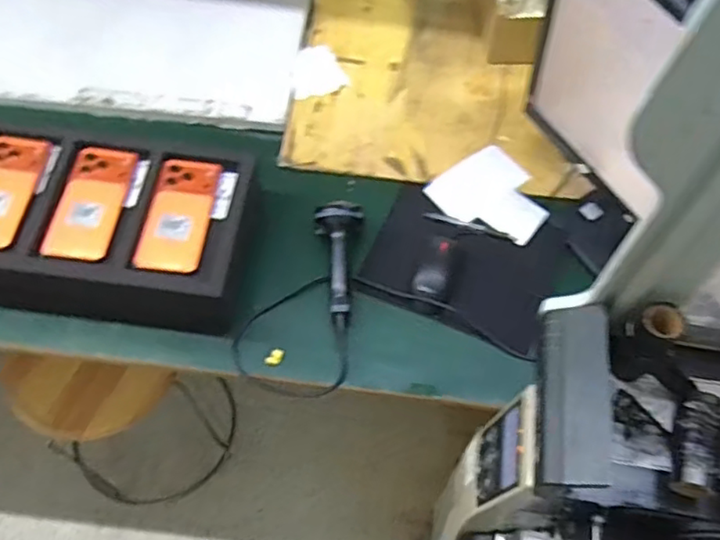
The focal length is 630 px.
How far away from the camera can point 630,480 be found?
0.50 m

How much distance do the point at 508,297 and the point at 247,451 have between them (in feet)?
2.73

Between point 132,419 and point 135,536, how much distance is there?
0.43m

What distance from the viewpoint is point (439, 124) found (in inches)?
38.90

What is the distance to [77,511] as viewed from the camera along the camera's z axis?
4.653ft

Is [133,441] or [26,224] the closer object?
[26,224]

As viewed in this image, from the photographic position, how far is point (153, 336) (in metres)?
0.85

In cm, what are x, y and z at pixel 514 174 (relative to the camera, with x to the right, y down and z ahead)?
(23.2, -13.6, 94.3)

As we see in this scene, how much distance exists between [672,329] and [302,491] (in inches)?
44.16

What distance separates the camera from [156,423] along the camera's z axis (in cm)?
150.0

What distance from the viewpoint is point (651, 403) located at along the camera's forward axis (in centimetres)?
52.4

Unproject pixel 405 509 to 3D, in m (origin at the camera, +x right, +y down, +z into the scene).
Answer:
(0.107, 0.552, 1.386)

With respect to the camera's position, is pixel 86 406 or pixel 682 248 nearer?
pixel 682 248

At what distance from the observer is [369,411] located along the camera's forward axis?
1.47m

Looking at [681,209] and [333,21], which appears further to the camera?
[333,21]

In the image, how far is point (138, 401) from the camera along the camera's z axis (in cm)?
109.8

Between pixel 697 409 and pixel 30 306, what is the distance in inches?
32.16

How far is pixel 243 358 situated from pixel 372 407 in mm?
724

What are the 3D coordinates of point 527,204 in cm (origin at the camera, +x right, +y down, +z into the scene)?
(24.6, -9.0, 91.6)

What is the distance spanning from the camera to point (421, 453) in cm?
142.1

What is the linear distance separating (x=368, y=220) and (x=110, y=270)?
13.92 inches

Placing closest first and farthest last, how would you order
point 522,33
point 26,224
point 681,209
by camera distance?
1. point 681,209
2. point 26,224
3. point 522,33

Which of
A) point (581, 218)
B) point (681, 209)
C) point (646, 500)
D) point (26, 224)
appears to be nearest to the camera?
point (681, 209)
